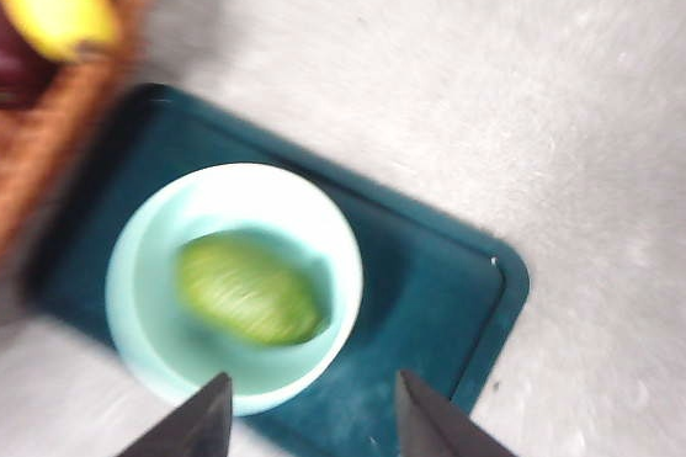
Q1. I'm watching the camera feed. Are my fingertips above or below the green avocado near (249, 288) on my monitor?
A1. below

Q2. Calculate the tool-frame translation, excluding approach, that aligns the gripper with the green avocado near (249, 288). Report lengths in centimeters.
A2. 3.1 cm left and 4.1 cm down

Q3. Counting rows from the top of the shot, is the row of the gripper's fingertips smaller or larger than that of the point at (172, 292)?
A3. larger

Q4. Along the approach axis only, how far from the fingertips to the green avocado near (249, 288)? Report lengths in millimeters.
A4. roughly 144 mm

